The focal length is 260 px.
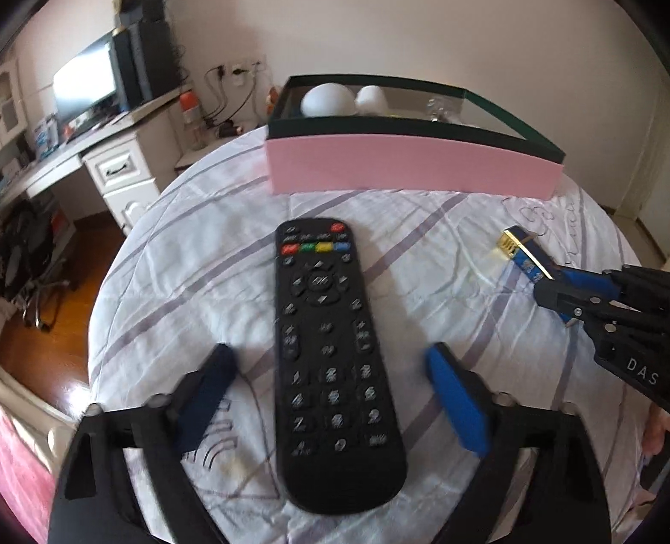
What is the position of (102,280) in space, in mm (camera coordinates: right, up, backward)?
(-1230, -41, -989)

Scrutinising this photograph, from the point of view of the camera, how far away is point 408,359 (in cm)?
10.7

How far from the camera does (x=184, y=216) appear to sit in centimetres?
16.8

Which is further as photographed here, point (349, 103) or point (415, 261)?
point (349, 103)

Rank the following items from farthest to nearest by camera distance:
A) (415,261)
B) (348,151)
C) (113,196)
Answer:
(113,196) → (348,151) → (415,261)

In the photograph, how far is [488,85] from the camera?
943 mm

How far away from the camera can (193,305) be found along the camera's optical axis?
0.393ft

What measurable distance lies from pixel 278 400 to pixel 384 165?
6.47 inches

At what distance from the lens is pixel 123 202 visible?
2.438 feet

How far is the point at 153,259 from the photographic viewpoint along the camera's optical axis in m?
0.140

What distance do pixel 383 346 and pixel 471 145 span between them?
162mm

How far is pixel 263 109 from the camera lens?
40.75 inches

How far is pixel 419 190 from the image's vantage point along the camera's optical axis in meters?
0.192

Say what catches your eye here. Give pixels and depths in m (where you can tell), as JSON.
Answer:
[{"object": "blue box", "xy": [525, 256], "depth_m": 0.136}, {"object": "bed", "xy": [420, 271], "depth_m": 0.138}, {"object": "black remote control", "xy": [330, 360], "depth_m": 0.095}, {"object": "monitor", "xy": [83, 82]}]

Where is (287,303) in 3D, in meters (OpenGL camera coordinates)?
(-0.020, -0.014, -0.111)

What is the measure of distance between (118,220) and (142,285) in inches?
41.28

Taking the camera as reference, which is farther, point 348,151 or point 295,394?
point 348,151

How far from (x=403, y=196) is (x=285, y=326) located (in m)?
0.133
